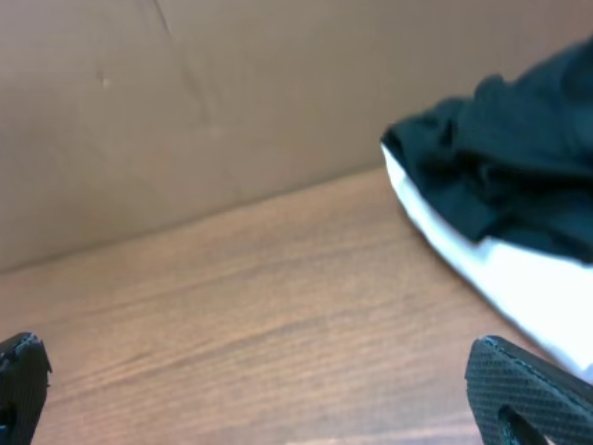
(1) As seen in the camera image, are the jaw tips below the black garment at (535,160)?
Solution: Yes.
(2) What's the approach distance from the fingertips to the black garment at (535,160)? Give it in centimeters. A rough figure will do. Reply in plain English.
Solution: Around 21 cm to go.
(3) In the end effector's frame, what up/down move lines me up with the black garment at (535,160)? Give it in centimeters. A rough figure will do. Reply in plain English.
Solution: It's 3 cm down in the gripper's frame.
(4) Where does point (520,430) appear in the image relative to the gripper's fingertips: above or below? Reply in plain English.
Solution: Point (520,430) appears below the gripper's fingertips in the image.
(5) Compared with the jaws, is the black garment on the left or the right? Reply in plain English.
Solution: Going by the photo, right.
